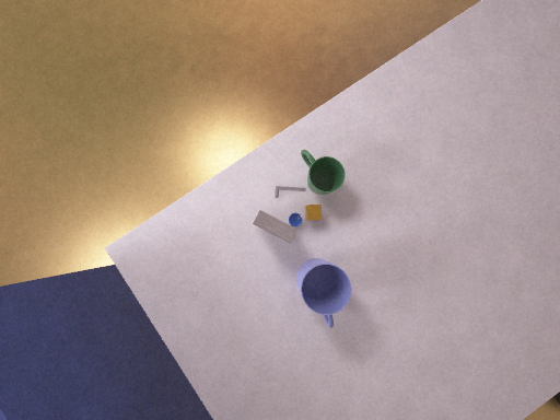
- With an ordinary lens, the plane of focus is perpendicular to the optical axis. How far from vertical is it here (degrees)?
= 85
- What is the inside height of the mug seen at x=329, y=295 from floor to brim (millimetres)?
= 115
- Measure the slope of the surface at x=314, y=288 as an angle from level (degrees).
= 0
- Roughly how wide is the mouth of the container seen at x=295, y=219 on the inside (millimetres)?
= 26
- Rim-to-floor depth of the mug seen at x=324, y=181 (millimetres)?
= 74
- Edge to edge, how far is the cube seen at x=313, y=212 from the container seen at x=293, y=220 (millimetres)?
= 8
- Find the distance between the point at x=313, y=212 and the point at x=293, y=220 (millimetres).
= 53
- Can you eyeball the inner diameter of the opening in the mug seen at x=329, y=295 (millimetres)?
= 89
